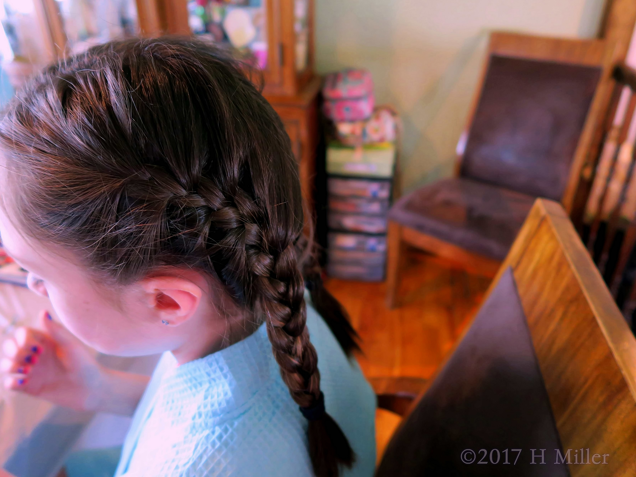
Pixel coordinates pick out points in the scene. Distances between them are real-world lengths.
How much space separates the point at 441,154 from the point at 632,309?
1.04m

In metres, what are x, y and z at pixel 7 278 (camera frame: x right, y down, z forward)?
(-0.56, 0.07, 0.79)

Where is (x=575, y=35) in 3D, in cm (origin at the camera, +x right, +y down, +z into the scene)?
(105, -83, 174)

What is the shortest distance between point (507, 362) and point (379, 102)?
5.71 ft

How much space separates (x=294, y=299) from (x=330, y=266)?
5.19 ft

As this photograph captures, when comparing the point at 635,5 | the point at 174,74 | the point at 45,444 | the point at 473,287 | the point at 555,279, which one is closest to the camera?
the point at 174,74

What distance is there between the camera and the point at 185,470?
43cm

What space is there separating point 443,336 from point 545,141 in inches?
33.9

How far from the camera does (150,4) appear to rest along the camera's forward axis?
1461 millimetres

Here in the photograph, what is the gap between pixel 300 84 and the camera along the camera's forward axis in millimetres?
1673

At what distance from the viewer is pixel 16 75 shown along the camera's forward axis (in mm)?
1557

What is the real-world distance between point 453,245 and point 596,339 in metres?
1.15

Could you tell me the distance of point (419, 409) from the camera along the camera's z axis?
53 centimetres

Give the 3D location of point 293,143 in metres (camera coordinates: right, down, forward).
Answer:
(-0.09, -0.36, 1.63)

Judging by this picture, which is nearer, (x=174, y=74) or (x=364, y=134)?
(x=174, y=74)

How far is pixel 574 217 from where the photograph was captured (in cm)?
182

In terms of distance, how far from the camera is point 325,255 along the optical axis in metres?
2.04

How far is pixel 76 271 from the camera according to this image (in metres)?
0.47

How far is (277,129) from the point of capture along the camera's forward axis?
19.4 inches

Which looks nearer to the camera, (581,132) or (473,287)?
(581,132)

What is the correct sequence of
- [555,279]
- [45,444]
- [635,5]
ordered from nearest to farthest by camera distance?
[555,279], [45,444], [635,5]

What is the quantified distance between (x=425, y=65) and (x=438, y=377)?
1.69m

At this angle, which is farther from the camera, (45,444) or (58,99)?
(45,444)
